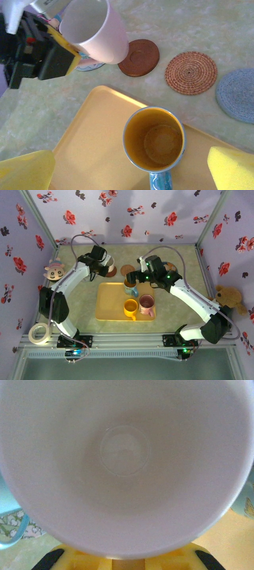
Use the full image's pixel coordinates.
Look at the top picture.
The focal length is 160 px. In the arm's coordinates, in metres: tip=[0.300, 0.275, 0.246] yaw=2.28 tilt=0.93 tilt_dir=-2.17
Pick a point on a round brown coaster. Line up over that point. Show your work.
Round brown coaster: at (139, 57)
Going straight down, the gripper lands at: (171, 163)
Gap right in the image ≈ -0.045 m
Gap up in the image ≈ 0.250 m
Image right, in the arm's axes = (cos(yaw), sin(yaw)) = (cos(2.28), sin(2.28)) = (-0.651, 0.759)
Image up, in the arm's axes = (-sin(yaw), cos(yaw)) = (-0.759, -0.651)
Move = gap right × image right + gap up × image up = -0.045 × (-0.651, 0.759) + 0.250 × (-0.759, -0.651) = (-0.160, -0.197) m
Goal = tip + move = (0.300, 0.275) + (-0.160, -0.197) = (0.140, 0.078) m
Length of the move = √((-0.160)² + (-0.197)²) = 0.254 m
Lined up before the move (within 0.02 m)? 0.254 ≥ 0.02, so no
